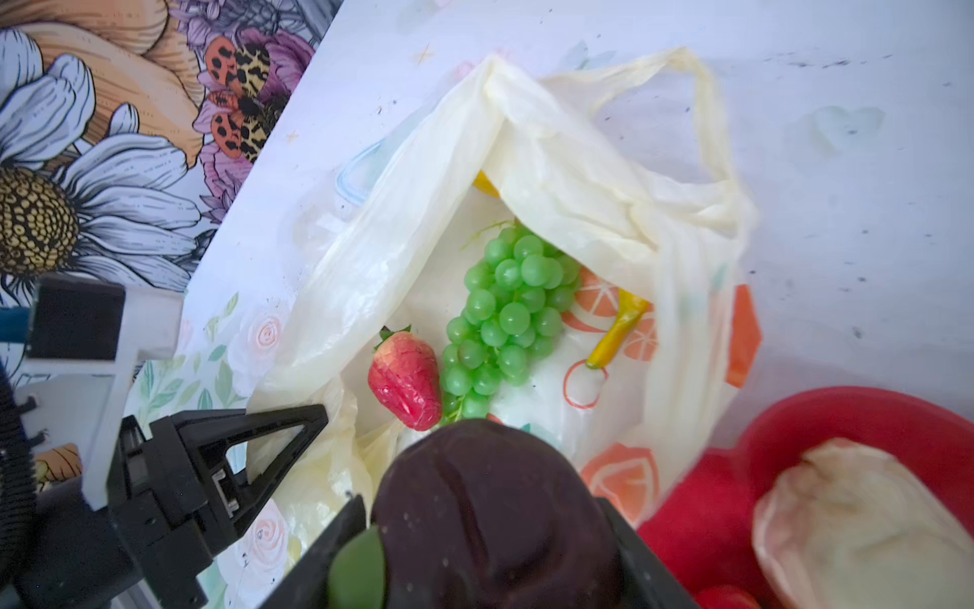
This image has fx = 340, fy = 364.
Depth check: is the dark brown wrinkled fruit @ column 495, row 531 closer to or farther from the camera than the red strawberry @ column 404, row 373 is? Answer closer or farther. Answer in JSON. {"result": "closer"}
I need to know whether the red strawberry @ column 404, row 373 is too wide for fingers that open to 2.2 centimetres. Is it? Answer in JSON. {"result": true}
